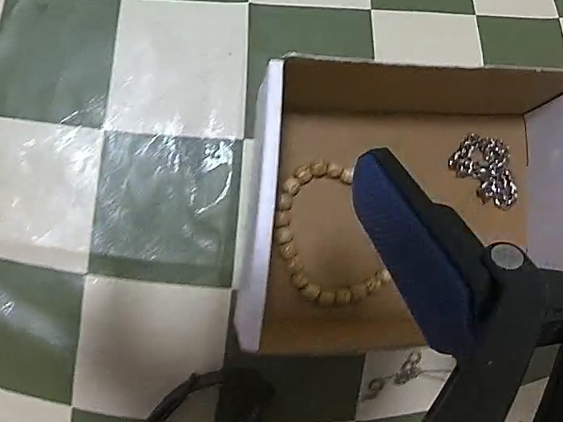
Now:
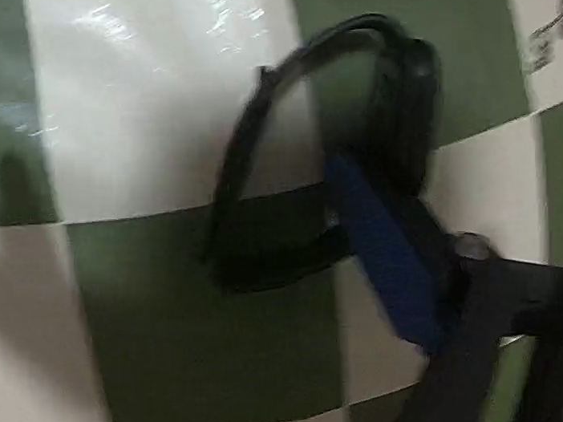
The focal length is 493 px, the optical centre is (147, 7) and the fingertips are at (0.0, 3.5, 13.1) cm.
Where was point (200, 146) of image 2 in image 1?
[151, 393]
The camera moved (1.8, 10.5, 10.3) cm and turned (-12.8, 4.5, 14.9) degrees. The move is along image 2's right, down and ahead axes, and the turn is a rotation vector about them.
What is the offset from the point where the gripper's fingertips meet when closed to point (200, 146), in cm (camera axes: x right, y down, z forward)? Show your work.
Match in image 1: (151, 393)
Lens distortion: too large to triangulate
Depth ≈ 13.0 cm
Right of the camera = (x - centre x) * depth / focal length = (200 - 147) * 13.0 / 493 = 1.4 cm
Down from the camera = (y - centre y) * depth / focal length = (146 - 7) * 13.0 / 493 = 3.7 cm
From the fingertips = (right, down, depth) - fingertips = (1.4, 3.7, 13.0) - (0.0, 3.5, 13.1) = (1.4, 0.2, -0.1) cm
Between the fingers? yes
